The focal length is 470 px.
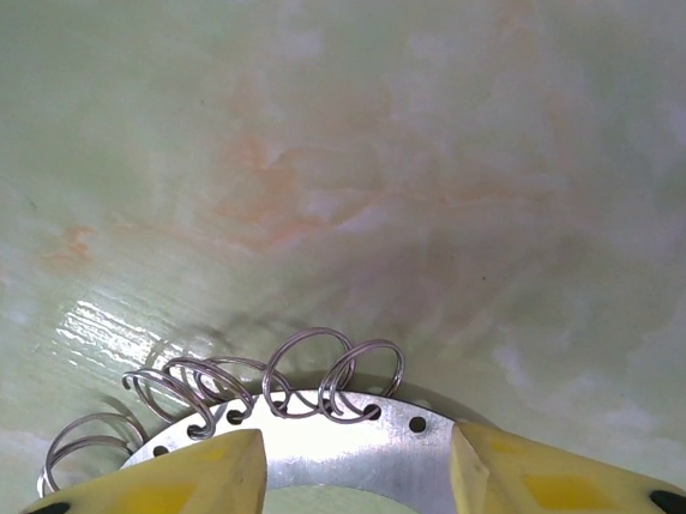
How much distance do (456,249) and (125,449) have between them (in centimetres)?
10.1

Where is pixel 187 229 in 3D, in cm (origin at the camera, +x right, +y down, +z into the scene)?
(-3.6, -0.6, 10.9)

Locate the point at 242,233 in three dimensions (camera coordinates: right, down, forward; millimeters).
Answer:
(-23, -6, 109)

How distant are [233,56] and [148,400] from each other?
3.41 inches

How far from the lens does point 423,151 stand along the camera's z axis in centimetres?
10.2

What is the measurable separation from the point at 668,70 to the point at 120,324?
0.447ft

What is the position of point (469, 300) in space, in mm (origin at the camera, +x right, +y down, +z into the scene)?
(30, 10, 109)

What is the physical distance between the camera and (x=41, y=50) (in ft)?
0.335

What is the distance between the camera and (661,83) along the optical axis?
9.6 cm

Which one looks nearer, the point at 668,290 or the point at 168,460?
the point at 168,460

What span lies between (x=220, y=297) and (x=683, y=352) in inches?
4.40

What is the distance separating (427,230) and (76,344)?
9.2cm

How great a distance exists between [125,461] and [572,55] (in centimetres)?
14.7

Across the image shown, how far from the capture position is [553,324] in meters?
0.109

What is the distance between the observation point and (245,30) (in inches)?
3.89

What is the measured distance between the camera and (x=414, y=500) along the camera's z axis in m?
0.122

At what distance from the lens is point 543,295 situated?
0.355ft

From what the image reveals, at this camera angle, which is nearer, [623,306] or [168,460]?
[168,460]

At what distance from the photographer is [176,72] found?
0.102 metres

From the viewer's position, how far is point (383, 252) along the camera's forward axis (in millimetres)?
108

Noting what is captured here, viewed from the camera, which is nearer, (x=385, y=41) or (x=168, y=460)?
(x=168, y=460)
